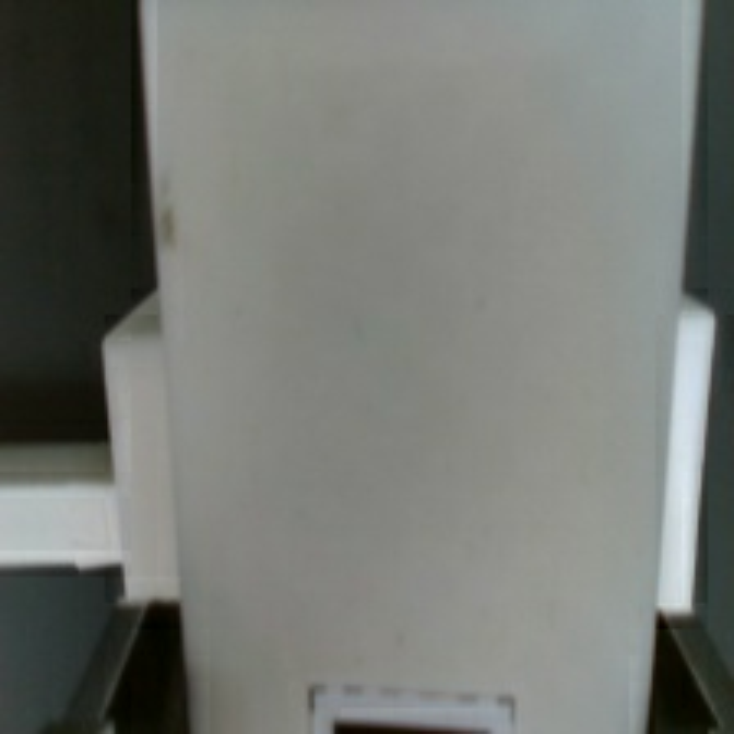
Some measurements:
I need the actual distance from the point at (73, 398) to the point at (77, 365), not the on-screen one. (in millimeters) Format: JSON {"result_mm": 9}
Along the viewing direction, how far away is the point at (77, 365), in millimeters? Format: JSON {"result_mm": 244}
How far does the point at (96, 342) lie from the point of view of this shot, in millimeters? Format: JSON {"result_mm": 243}
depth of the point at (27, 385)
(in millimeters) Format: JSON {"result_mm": 246}
